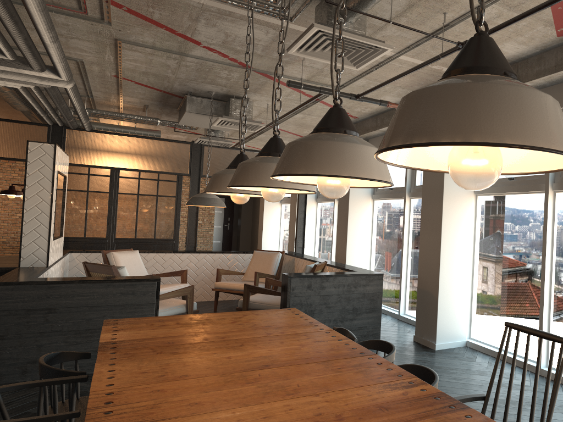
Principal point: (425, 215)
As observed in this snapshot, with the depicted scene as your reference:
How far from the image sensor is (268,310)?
3.21 meters

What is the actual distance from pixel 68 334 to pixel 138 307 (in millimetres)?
533

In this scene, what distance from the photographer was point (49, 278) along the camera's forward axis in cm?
395

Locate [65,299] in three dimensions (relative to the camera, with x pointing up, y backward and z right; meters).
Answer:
(-0.72, -3.90, -3.08)

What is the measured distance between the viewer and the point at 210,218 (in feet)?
41.7

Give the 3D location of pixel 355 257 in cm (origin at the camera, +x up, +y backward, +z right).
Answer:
(-71, -777, -121)

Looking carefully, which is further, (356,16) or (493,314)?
(493,314)

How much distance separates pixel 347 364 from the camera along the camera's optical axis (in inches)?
82.4

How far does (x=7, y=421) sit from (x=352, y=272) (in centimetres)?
406

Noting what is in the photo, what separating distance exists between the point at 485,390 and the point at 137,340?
9.15 feet

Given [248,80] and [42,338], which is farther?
[42,338]

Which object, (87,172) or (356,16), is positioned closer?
(356,16)

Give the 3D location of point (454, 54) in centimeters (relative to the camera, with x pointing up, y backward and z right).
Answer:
(156, -441, 27)

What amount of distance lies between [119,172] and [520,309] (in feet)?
25.5

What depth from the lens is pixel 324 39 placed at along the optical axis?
3263mm

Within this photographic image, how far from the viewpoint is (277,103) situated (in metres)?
6.62

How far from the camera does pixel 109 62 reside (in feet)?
16.8

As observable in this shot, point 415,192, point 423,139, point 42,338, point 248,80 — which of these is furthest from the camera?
point 415,192

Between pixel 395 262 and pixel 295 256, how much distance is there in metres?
1.76

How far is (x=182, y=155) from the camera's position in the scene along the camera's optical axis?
8096 millimetres

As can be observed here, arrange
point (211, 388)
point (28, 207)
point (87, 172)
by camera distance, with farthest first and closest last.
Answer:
point (87, 172), point (28, 207), point (211, 388)

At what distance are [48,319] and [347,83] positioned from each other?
3.69 m

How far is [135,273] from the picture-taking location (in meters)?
6.32
